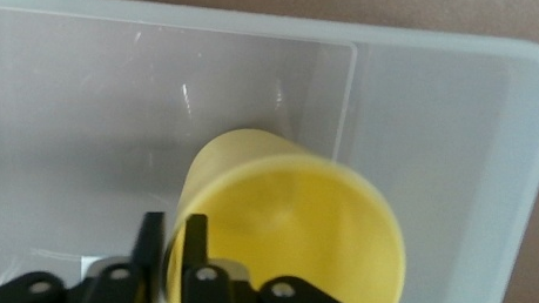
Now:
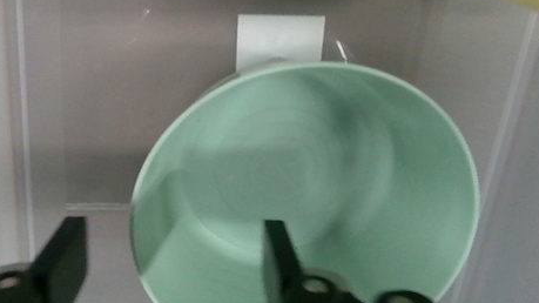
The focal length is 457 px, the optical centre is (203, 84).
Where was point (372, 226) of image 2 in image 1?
out of view
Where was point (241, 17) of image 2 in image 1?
[84, 256]
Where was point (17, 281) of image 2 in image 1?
on the gripper
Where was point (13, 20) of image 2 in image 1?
out of view
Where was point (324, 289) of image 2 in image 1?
on the gripper
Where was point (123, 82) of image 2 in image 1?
out of view
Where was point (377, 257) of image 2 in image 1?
out of view
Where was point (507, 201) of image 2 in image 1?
out of view
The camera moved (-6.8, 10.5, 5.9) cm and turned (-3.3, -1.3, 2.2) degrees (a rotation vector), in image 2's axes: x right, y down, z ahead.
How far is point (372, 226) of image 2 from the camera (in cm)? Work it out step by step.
In image 1: out of view, so can't triangulate
Depth ≈ 20.2 cm
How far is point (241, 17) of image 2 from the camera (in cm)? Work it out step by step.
In image 1: (84, 256)
Lens distortion: small
With the camera's turn undone = (84, 256) rotated by (3.3, 1.3, -2.2) degrees = (103, 230)
Parallax in y = 230 − 17 = 213 px
Pixels from centre = 230 − 84 = 146 px
Depth = (focal length × move down − pixels from centre × move ahead) / parallax = (457 × 10.5 − 146 × 5.9) / 213 = (4798.5 − 861.4) / 213 = 3937.1 / 213 = 18.5 cm
